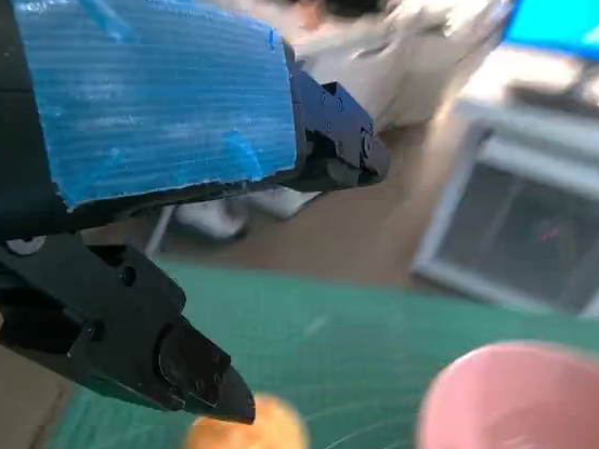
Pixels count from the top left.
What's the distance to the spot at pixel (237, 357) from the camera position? 0.312 metres.
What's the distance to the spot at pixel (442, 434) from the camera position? 0.243 metres.
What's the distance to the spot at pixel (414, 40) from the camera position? 1.622 metres.
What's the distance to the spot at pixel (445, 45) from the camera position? 1.768 metres.
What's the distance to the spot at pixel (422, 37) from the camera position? 1.648 metres.
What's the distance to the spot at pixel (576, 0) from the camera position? 0.907 metres.
